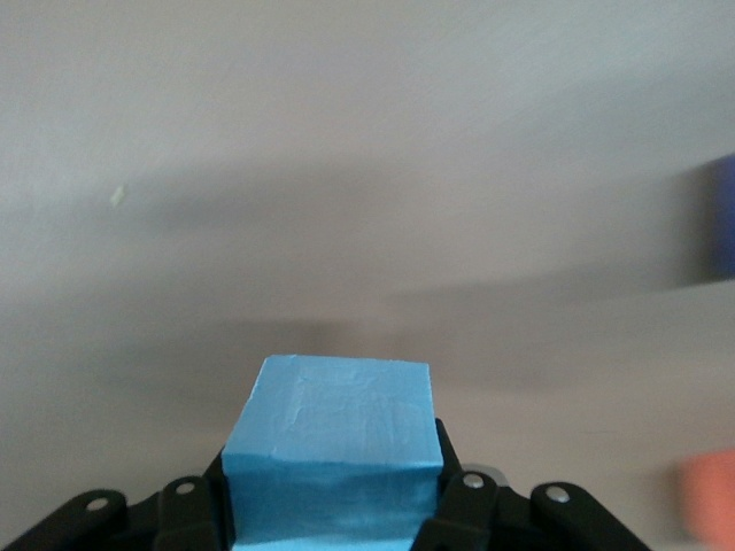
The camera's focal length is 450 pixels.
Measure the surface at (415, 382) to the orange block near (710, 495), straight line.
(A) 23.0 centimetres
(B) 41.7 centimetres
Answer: A
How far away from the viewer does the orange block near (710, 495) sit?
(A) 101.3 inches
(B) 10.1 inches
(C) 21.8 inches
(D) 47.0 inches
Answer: B
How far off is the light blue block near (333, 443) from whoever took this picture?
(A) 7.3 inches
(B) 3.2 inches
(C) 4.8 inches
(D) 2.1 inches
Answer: C
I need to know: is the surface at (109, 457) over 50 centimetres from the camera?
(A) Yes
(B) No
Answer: B
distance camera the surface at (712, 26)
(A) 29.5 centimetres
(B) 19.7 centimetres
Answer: B
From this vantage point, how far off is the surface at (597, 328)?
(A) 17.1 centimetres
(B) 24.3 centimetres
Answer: B
